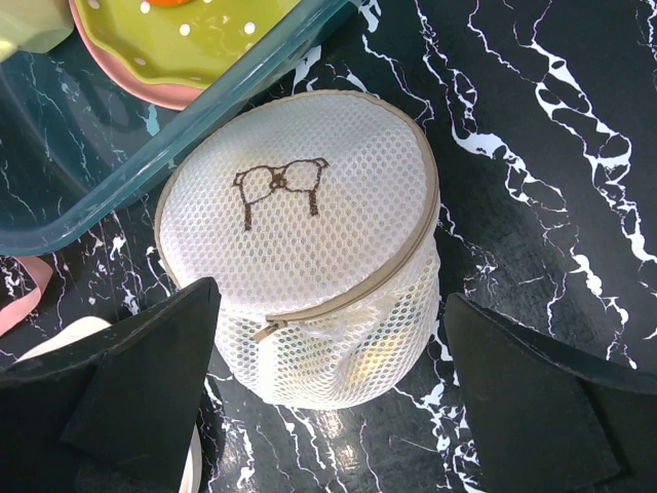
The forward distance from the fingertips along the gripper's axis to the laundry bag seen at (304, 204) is 0.073 metres.
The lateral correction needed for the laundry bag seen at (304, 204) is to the left.
